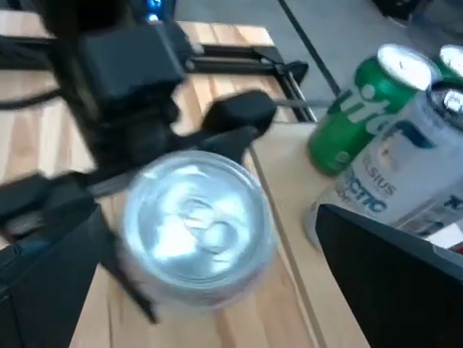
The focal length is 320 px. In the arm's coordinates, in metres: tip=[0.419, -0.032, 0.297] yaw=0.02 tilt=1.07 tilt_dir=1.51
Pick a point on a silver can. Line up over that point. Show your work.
Silver can: at (199, 238)
Going straight down, the gripper lands at: (209, 242)
Error right in the image ~ -0.003 m
Error up in the image ~ 0.001 m
Image right, in the arm's axes = (cos(yaw), sin(yaw)) = (cos(0.02), sin(0.02)) = (1.000, 0.020)
Image up, in the arm's axes = (-sin(yaw), cos(yaw)) = (-0.020, 1.000)
Move = error right * image right + error up * image up = -0.003 * (1.000, 0.020) + 0.001 * (-0.020, 1.000) = (-0.003, 0.001) m
Goal = tip + move = (0.419, -0.032) + (-0.003, 0.001) = (0.416, -0.031) m
Length of the move = sqrt((-0.003)**2 + 0.001**2) = 0.003 m
Lined up already (within 0.02 m)? 0.003 < 0.02, so yes
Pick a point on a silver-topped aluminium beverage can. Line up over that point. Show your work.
Silver-topped aluminium beverage can: at (444, 138)
Going straight down, the gripper lands at: (209, 242)
Error right in the image ~ 0.128 m
Error up in the image ~ 0.063 m
Image right, in the arm's axes = (cos(yaw), sin(yaw)) = (cos(0.02), sin(0.02)) = (1.000, 0.020)
Image up, in the arm's axes = (-sin(yaw), cos(yaw)) = (-0.020, 1.000)
Move = error right * image right + error up * image up = 0.128 * (1.000, 0.020) + 0.063 * (-0.020, 1.000) = (0.127, 0.066) m
Goal = tip + move = (0.419, -0.032) + (0.127, 0.066) = (0.546, 0.034) m
Length of the move = sqrt(0.127**2 + 0.066**2) = 0.143 m
Lined up already (within 0.02 m)? 0.143 >= 0.02, so no
